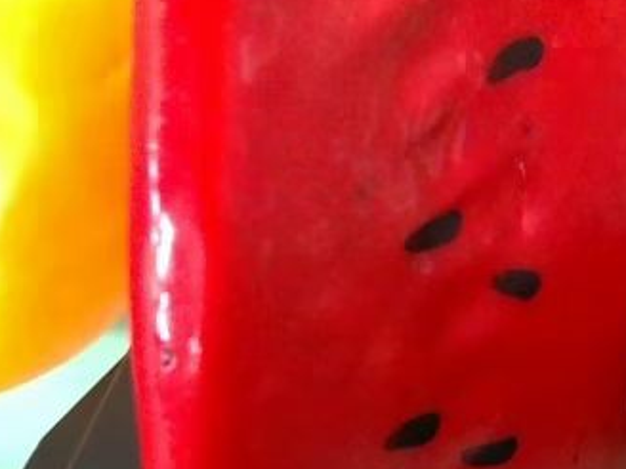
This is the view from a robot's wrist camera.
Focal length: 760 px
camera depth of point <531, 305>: 6.5 cm
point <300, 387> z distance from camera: 5.7 cm
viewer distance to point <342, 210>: 5.6 cm
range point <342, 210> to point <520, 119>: 1.8 cm
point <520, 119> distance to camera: 6.3 cm
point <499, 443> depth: 6.6 cm
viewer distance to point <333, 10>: 5.5 cm
